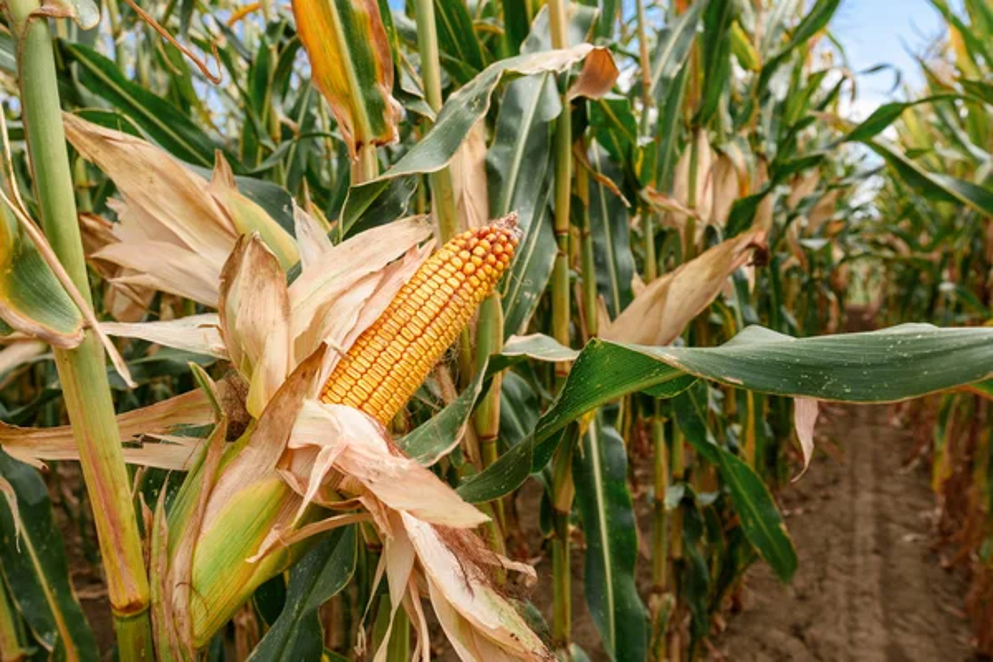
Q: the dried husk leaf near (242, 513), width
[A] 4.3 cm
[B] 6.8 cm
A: B
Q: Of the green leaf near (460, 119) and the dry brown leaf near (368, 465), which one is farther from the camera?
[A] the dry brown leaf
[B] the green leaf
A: B
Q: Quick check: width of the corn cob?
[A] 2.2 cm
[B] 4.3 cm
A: B
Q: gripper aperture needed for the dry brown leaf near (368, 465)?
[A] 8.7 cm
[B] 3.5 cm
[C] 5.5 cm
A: C
